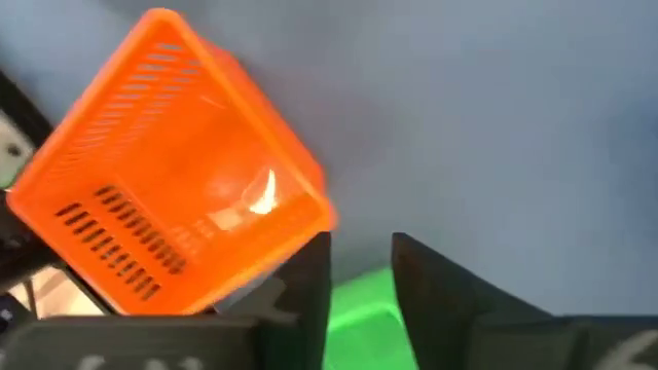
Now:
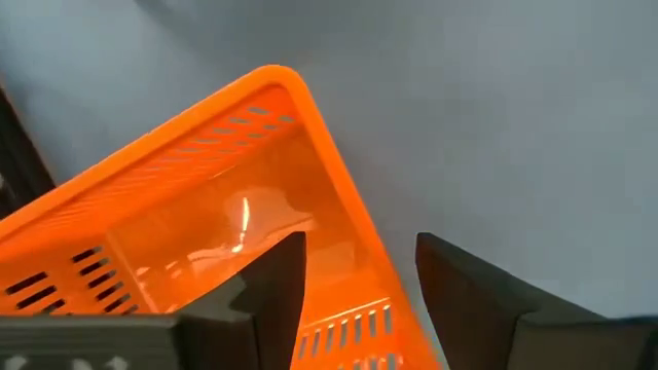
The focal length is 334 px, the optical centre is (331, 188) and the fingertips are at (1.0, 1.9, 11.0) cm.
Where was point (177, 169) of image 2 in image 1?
[129, 117]
